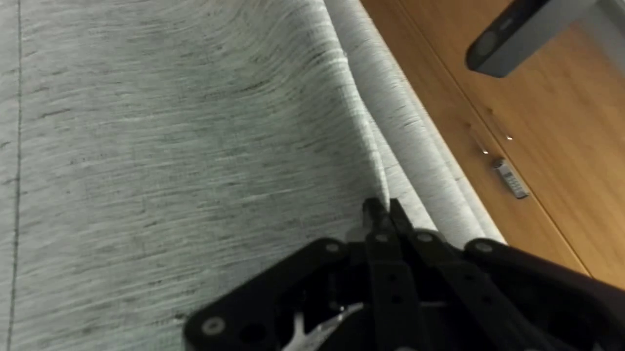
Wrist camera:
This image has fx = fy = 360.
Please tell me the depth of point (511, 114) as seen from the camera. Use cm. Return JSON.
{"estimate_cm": 107.0}

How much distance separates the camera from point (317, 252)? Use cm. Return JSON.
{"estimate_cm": 11.7}

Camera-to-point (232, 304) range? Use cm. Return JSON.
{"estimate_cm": 9.4}

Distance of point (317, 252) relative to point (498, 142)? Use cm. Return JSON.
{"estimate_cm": 114.6}

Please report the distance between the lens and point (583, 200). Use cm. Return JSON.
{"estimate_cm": 99.5}

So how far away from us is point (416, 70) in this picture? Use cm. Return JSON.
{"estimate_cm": 123.5}

